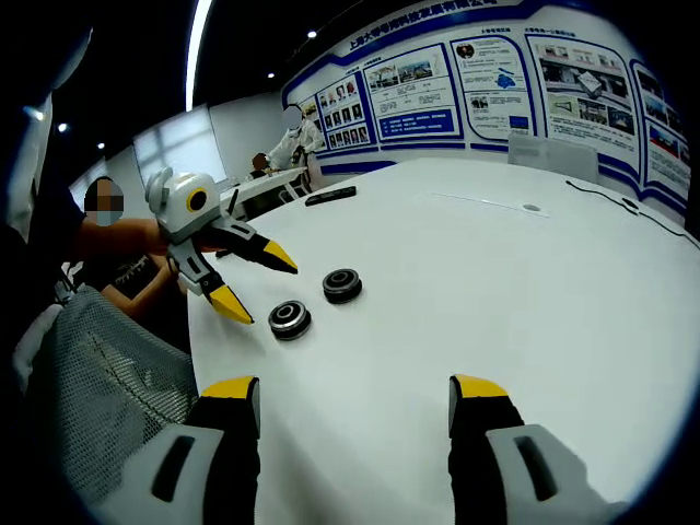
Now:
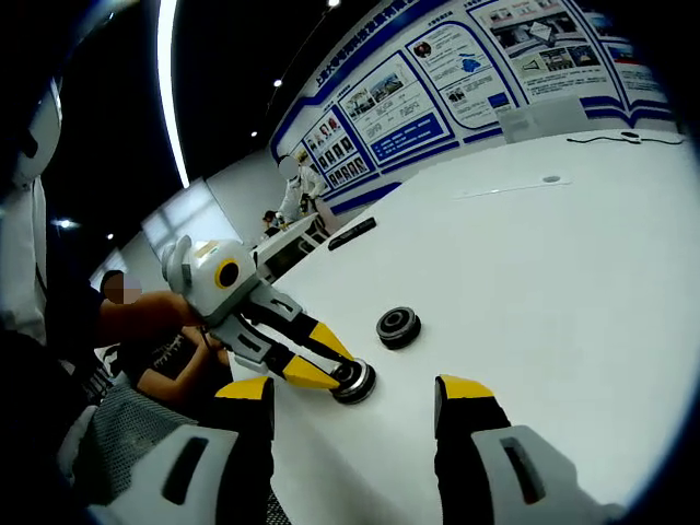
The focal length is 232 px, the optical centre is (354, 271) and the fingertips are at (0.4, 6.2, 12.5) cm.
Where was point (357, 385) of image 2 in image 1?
[291, 324]
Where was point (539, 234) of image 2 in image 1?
[496, 249]
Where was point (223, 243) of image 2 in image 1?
[200, 175]
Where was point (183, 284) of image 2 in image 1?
[159, 205]
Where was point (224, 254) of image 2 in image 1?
[198, 183]
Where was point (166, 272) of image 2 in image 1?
[148, 193]
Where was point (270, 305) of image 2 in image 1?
[231, 229]
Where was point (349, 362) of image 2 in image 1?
[291, 302]
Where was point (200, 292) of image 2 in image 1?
[172, 211]
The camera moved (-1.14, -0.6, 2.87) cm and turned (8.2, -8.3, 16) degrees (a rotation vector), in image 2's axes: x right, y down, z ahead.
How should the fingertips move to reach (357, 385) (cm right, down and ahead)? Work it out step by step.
In image 1: (291, 324)
Lens distortion: too large to triangulate
Depth ≈ 17.6 cm
Right of the camera ≈ 0.2 cm
Down from the camera ≈ 9.5 cm
From the fingertips = (right, down, depth) - fingertips = (0.2, 9.5, 17.6) - (0.4, 6.2, 12.5) = (-0.2, 3.3, 5.1) cm
Between the fingers? no
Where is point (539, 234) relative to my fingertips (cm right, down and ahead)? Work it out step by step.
In image 1: (496, 249)
Lens distortion: too large to triangulate
Depth ≈ 22.0 cm
Right of the camera ≈ 23.2 cm
Down from the camera ≈ -4.6 cm
From the fingertips = (right, down, depth) - fingertips = (23.2, -4.6, 22.0) - (0.4, 6.2, 12.5) = (22.8, -10.8, 9.5) cm
Between the fingers? no
